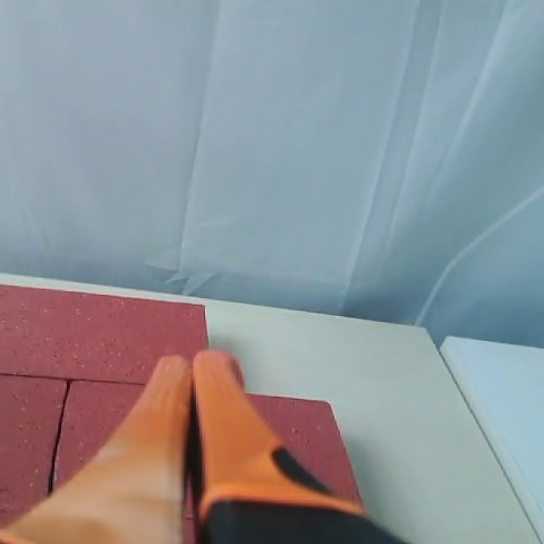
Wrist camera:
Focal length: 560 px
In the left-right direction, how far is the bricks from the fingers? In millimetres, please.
113 mm to the left, roughly.
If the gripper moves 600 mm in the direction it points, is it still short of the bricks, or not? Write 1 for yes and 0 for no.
0
